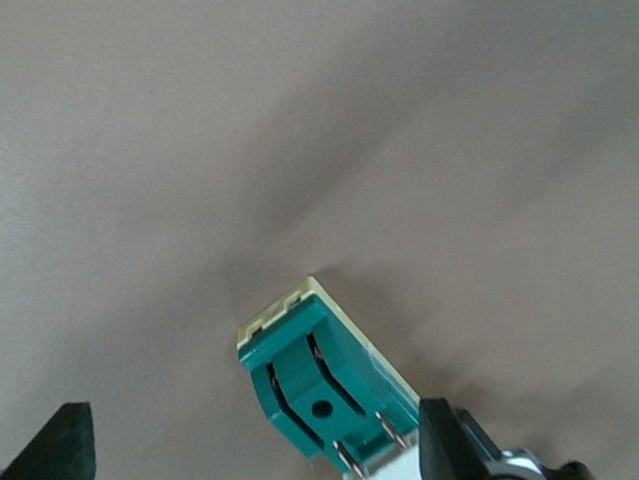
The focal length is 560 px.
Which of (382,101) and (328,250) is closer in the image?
(382,101)

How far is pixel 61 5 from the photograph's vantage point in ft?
0.670

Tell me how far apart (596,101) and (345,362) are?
15.1 centimetres

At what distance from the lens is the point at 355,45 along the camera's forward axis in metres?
0.218

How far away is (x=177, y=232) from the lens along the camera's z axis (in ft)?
0.784

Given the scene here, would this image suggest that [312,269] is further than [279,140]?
Yes

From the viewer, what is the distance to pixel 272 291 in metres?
0.252

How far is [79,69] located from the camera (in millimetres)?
213

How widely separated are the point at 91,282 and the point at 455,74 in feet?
0.592

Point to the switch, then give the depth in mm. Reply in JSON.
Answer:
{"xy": [326, 385], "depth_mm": 218}

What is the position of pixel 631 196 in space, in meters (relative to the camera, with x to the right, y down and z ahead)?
(0.138, -0.020, 0.251)

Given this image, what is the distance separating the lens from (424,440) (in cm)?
14.7

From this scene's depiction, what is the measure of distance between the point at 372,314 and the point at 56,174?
0.497 ft

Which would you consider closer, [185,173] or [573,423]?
[185,173]

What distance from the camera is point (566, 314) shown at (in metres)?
0.269

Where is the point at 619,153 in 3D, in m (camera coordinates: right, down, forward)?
(0.129, -0.038, 0.243)

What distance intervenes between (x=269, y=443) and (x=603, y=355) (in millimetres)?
169

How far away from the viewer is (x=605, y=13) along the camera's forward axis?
0.727 ft
